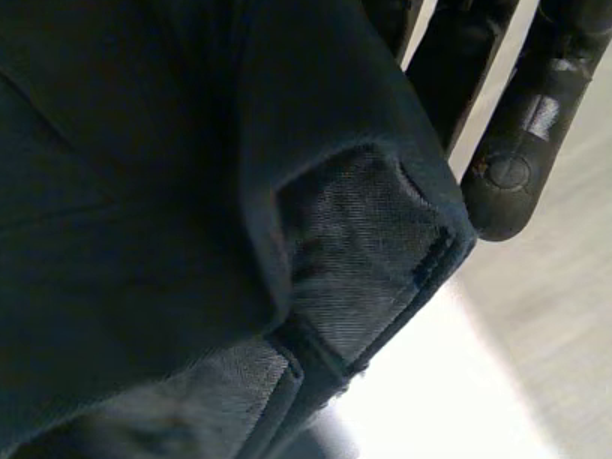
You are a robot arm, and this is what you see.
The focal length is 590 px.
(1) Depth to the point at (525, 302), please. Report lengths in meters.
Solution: 0.602 meters
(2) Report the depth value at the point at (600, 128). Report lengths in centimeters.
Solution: 56.2 centimeters
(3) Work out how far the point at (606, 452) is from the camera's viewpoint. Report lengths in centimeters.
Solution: 56.5 centimeters
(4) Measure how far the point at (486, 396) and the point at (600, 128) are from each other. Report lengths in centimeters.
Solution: 29.3 centimeters
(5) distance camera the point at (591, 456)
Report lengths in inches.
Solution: 22.5 inches
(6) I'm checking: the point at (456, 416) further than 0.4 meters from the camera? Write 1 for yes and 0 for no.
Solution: 1
